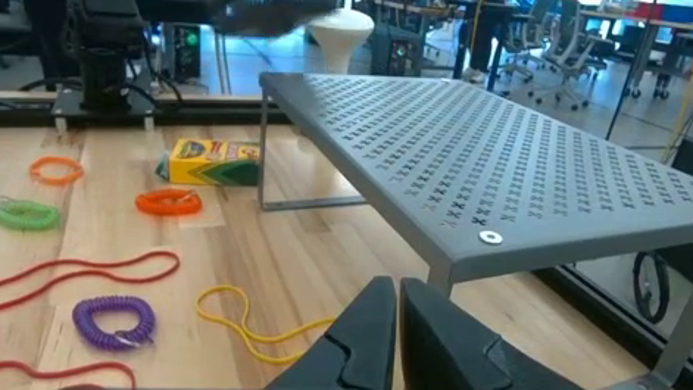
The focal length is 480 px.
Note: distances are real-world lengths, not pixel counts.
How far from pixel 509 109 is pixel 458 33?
13.143 feet

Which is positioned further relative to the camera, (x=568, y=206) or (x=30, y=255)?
(x=30, y=255)

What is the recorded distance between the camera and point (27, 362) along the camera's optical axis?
0.279 metres

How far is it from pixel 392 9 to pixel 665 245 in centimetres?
429.8

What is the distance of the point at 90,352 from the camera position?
0.292 metres

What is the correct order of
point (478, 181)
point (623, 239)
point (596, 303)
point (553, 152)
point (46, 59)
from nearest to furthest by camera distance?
1. point (623, 239)
2. point (478, 181)
3. point (553, 152)
4. point (596, 303)
5. point (46, 59)

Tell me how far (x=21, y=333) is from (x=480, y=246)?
0.291m

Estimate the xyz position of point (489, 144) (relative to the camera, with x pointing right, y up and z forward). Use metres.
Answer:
(0.094, 0.033, 0.311)

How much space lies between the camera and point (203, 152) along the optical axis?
1.793 feet

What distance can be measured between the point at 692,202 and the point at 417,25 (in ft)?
13.955

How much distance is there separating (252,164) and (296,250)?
0.149 m

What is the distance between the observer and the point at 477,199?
227 mm

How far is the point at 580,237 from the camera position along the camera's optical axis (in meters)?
0.201

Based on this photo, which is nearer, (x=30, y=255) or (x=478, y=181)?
(x=478, y=181)

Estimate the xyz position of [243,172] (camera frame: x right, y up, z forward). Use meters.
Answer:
(-0.114, 0.024, 0.532)

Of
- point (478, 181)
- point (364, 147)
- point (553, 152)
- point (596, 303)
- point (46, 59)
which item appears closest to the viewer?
point (478, 181)

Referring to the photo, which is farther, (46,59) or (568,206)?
(46,59)

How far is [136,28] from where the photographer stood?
63.4 centimetres

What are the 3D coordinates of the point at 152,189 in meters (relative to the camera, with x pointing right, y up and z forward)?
(-0.205, 0.006, 0.507)

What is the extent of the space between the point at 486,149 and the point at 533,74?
435.2cm

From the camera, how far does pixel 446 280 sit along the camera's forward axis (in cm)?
18.0

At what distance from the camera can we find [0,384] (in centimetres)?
26.3

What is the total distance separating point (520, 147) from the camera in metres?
0.311
